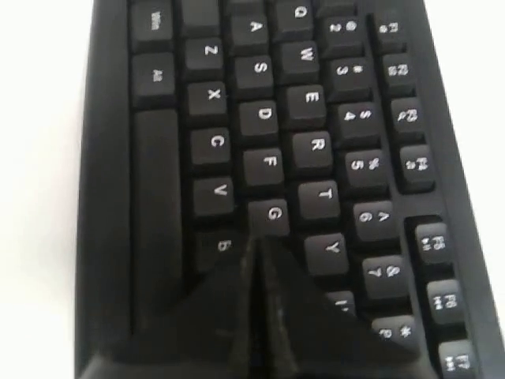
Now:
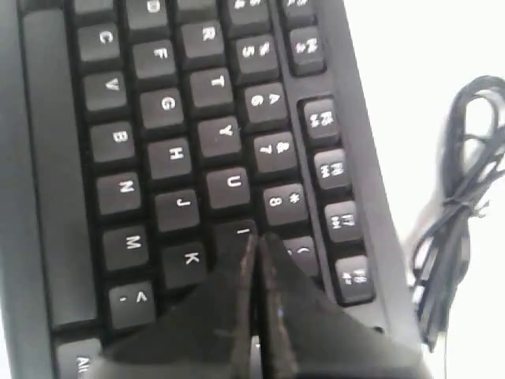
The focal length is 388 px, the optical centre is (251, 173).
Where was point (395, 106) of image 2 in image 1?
[493, 219]
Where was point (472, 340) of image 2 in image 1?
out of view
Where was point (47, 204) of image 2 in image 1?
[144, 313]
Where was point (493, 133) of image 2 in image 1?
out of view
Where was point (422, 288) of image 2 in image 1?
out of view
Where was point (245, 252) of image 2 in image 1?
on the gripper
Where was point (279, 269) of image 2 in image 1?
on the gripper
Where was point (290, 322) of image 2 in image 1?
on the gripper
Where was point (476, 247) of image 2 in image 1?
out of view
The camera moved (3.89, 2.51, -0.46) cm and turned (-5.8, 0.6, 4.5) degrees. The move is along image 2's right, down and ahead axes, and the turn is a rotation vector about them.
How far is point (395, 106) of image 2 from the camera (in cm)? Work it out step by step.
In image 1: (493, 219)
Lens distortion: small
With the camera's turn undone = (493, 219) rotated by (5.8, -0.6, -4.5) degrees = (488, 161)
Shift in x = 488 − 395 = 93 px
Pixels from centre = 488 − 251 = 237 px
Depth = (focal length × move right − pixels from centre × move ahead) / shift = (388 × 3.89 − 237 × (-0.46)) / 93 = (1509.32 − (-109.02)) / 93 = 1618.34 / 93 = 17.4 cm
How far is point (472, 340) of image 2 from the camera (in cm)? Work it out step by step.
In image 1: out of view, so can't triangulate
Depth by eye ≈ 16.3 cm
